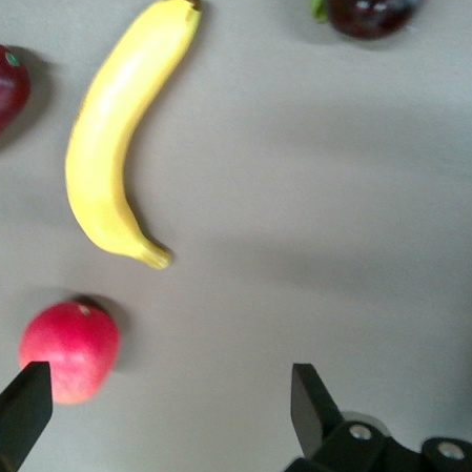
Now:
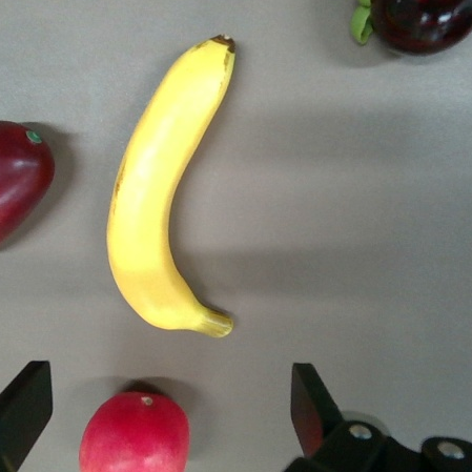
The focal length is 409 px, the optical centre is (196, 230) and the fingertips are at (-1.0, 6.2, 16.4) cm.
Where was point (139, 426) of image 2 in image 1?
[72, 329]
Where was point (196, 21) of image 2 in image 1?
out of view
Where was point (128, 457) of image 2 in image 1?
[57, 351]
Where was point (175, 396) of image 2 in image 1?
[112, 313]
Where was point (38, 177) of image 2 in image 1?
[13, 96]
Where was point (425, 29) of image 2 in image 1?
[363, 17]
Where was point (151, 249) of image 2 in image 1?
[103, 179]
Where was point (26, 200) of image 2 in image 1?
[1, 115]
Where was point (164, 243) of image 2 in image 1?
[115, 175]
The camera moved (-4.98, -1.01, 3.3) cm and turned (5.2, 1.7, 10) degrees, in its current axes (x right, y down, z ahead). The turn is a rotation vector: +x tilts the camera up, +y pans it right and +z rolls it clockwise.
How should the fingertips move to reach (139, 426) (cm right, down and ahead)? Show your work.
In image 1: (72, 329)
Lens distortion: small
Without the rotation = (72, 329) rotated by (-5.2, -1.7, -10) degrees = (78, 392)
Disparity in x = 78 − 139 = -61 px
Pixels from centre = 78 − 196 = -118 px
Depth = (focal length × move right − pixels from centre × move ahead) / disparity = (409 × (-4.98) − (-118) × 3.3) / (-61) = (-2036.82 − (-389.4)) / (-61) = -1647.42 / (-61) = 27.0 cm
Right of the camera = (x − centre x) × depth / focal length = (139 − 196) × 27.0 / 409 = -3.8 cm
Down from the camera = (y − centre y) × depth / focal length = (426 − 230) × 27.0 / 409 = 12.9 cm
From the fingertips = (right, down, depth) − fingertips = (-3.8, 12.9, 27.0) − (-1.0, 6.2, 16.4) = (-2.8, 6.7, 10.6) cm
Between the fingers? no
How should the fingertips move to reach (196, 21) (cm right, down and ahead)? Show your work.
In image 1: out of view, so can't triangulate
Depth ≈ 24.8 cm
Right of the camera = (x − centre x) × depth / focal length = (196 − 196) × 24.8 / 409 = 0.0 cm
Down from the camera = (y − centre y) × depth / focal length = (21 − 230) × 24.8 / 409 = -12.7 cm
From the fingertips = (right, down, depth) − fingertips = (0.0, -12.7, 24.8) − (-1.0, 6.2, 16.4) = (1.0, -18.9, 8.4) cm
Between the fingers? no
